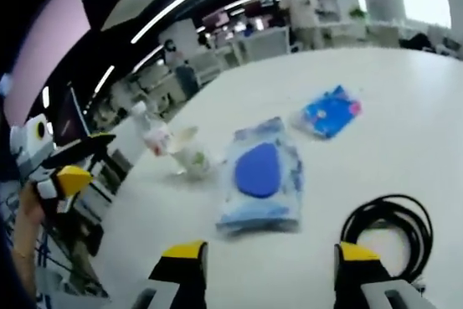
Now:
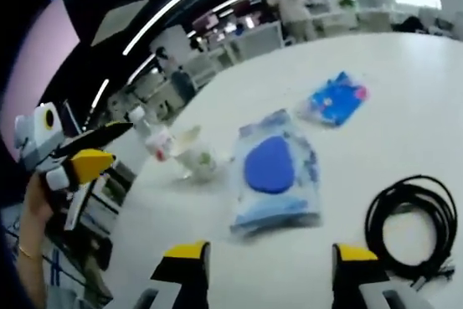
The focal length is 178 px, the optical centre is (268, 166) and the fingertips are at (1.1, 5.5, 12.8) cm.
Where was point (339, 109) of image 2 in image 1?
[331, 122]
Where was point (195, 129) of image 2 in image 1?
[192, 129]
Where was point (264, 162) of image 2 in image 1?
[254, 167]
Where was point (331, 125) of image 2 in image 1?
[321, 137]
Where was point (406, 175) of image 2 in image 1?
[386, 192]
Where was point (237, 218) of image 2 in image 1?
[223, 217]
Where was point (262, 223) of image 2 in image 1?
[245, 225]
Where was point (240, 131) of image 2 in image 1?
[235, 135]
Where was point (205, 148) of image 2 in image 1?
[200, 148]
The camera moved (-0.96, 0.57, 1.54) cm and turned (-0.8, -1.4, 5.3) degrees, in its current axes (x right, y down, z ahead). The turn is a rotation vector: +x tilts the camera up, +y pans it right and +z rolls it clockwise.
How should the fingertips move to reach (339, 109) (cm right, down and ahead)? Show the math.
In image 1: (331, 122)
Lens distortion: small
Corrected for the turn = (331, 122) rotated by (0.8, 1.4, -5.3) degrees = (332, 113)
Disparity in x = 332 − 339 = -7 px, too small to triangulate
Depth ≈ 28.7 cm
Right of the camera ≈ 12.6 cm
Down from the camera ≈ -10.2 cm
From the fingertips = (right, down, depth) − fingertips = (12.6, -10.2, 28.7) − (1.1, 5.5, 12.8) = (11.5, -15.7, 15.9) cm
Between the fingers? no
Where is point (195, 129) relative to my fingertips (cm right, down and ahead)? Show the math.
In image 1: (192, 129)
Lens distortion: small
Corrected for the turn = (192, 129) rotated by (0.8, 1.4, -5.3) degrees = (194, 134)
Disparity in y = 134 − 129 = 5 px, too small to triangulate
Depth ≈ 28.4 cm
Right of the camera ≈ -12.7 cm
Down from the camera ≈ -6.4 cm
From the fingertips = (right, down, depth) − fingertips = (-12.7, -6.4, 28.4) − (1.1, 5.5, 12.8) = (-13.8, -11.9, 15.6) cm
Between the fingers? no
